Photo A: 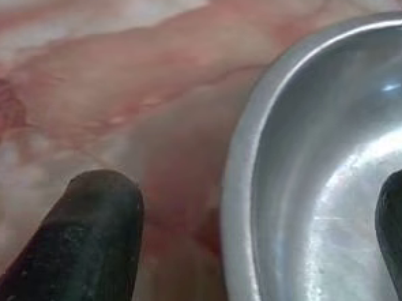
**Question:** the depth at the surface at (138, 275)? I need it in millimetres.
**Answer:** That's 127 millimeters.

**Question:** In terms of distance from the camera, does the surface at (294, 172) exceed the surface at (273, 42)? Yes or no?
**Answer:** No

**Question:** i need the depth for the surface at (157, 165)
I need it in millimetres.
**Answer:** I'd say 151 millimeters.

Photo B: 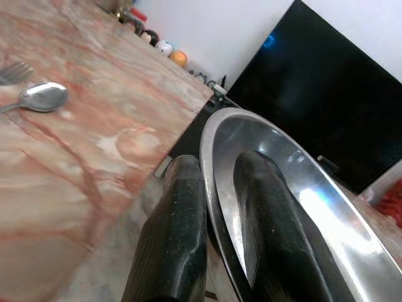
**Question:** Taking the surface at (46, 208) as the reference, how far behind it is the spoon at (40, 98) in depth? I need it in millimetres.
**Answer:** 89 millimeters farther.

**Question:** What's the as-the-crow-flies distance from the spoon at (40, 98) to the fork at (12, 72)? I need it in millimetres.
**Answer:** 46 millimeters or so.

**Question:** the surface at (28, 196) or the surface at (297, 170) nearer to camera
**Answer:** That would be the surface at (28, 196).

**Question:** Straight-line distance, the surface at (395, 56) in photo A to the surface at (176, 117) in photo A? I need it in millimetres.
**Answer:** That's roughly 69 millimeters.

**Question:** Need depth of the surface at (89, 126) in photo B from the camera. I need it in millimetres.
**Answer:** Maybe 290 millimeters.

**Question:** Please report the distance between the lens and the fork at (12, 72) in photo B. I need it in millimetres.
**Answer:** About 279 millimeters from the camera.

